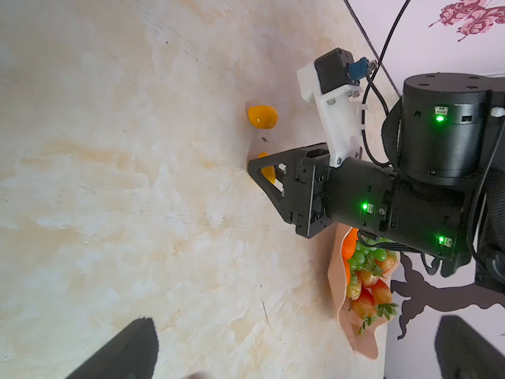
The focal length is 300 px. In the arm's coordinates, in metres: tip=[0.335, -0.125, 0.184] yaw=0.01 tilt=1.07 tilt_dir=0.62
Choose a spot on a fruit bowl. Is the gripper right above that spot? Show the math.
Fruit bowl: at (364, 348)
Going straight down, the gripper lands at: (72, 264)
Error right in the picture ≈ 0.378 m
Error up in the picture ≈ -0.191 m
Picture right, in the arm's axes = (cos(yaw), sin(yaw)) = (cos(0.01), sin(0.01)) = (1.000, 0.010)
Picture up, in the arm's axes = (-sin(yaw), cos(yaw)) = (-0.010, 1.000)
Move = error right × picture right + error up × picture up = 0.378 × (1.000, 0.010) + (-0.191) × (-0.010, 1.000) = (0.380, -0.187) m
Target = tip + move = (0.335, -0.125) + (0.380, -0.187) = (0.715, -0.312) m
Distance to move = √(0.380² + (-0.187)²) = 0.424 m
Lined up (within 0.02 m)? 0.424 ≥ 0.02, so no
